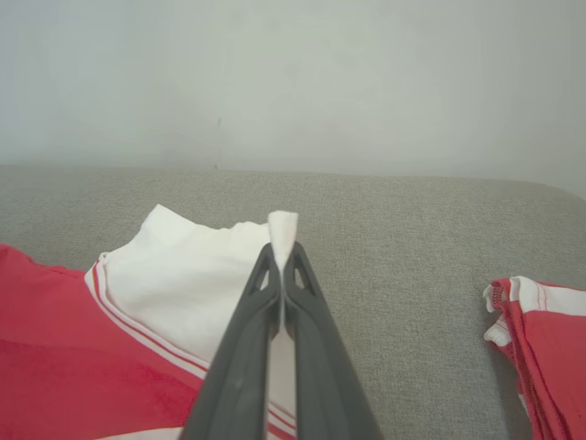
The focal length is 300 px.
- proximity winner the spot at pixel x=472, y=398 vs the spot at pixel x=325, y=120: the spot at pixel x=472, y=398
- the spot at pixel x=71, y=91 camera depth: 50 cm
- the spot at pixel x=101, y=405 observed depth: 18 cm
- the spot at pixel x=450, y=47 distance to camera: 39 cm
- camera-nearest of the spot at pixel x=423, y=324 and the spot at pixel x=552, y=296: the spot at pixel x=552, y=296
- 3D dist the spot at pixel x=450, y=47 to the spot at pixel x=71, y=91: 57 cm
